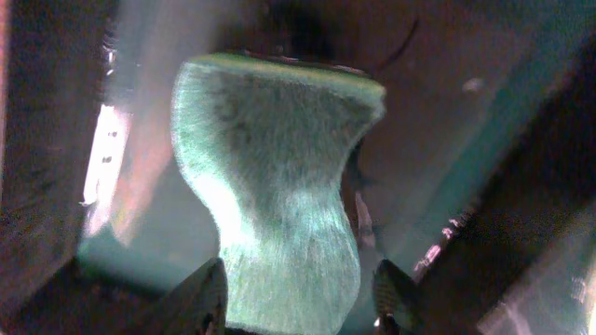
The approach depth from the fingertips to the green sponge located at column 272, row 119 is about 23 millimeters.
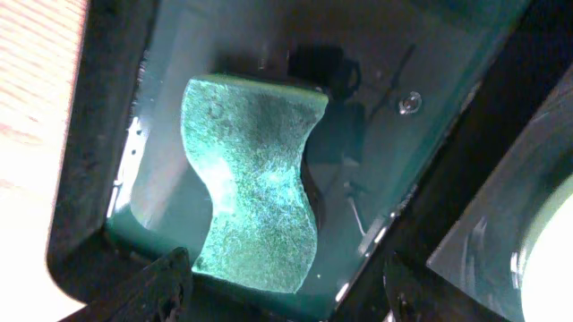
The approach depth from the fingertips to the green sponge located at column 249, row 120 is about 60 millimeters.
